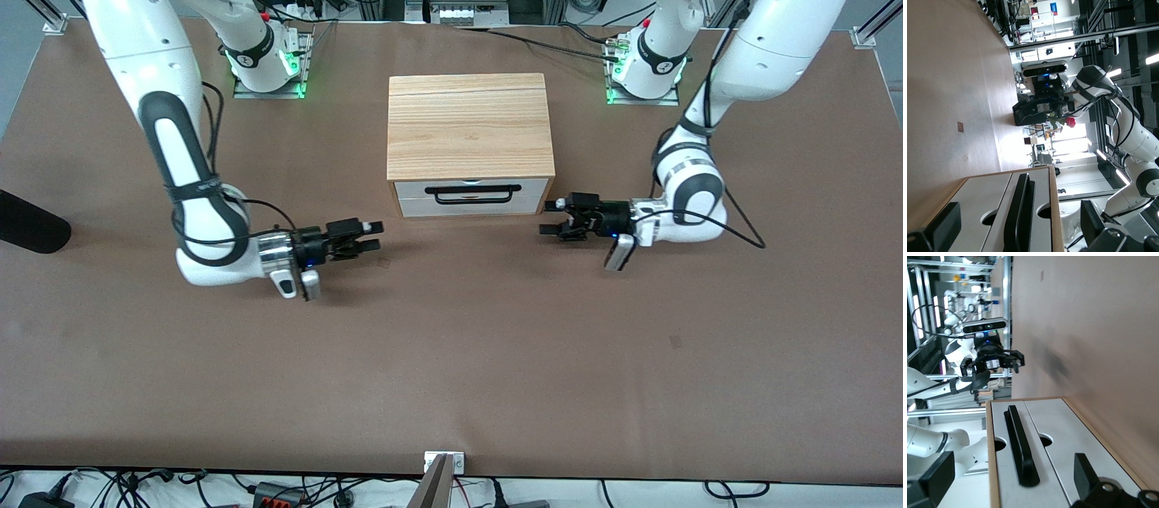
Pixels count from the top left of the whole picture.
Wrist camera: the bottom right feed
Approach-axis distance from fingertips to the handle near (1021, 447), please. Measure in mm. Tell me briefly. 109 millimetres in the pointing direction.
